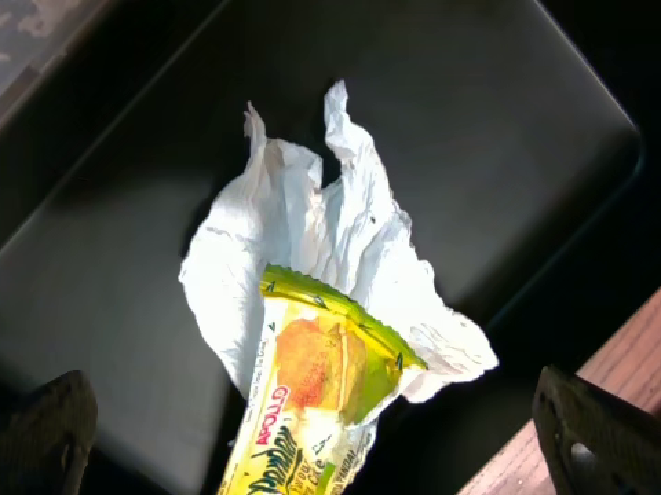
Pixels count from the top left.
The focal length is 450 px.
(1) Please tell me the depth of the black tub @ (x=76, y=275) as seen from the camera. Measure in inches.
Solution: ~6.4 inches
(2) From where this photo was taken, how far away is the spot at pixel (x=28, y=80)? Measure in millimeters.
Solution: ~140 millimeters
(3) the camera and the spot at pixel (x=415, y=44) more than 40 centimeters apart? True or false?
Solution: false
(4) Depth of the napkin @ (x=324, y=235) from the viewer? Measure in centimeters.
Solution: ~15.7 centimeters
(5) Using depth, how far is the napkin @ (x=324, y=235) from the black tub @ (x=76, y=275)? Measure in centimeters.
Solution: ~9.4 centimeters
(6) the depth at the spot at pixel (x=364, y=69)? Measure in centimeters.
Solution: ~16.9 centimeters
